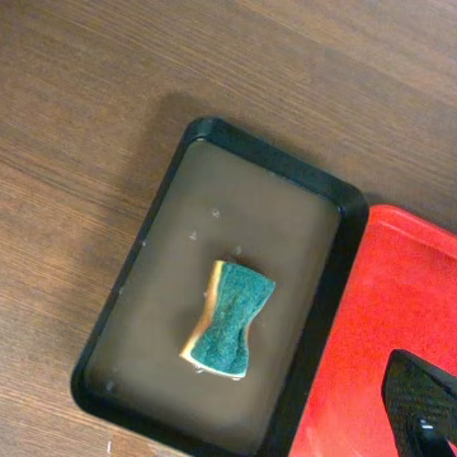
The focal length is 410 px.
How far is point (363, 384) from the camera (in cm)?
39.1
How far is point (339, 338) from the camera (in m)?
0.394
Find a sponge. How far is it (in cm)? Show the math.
Location: (240, 290)
Edge pixels: (210, 371), (245, 266)
Apparent size = √((245 − 210)² + (371 − 266)²) = 111 px
Actual size ≈ 9.5 cm
Distance from the camera = focal length × actual size / apparent size = 410 × 9.5 / 111 = 35.1 cm
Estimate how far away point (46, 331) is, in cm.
35.2
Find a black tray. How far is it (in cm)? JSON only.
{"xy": [210, 128], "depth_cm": 39.2}
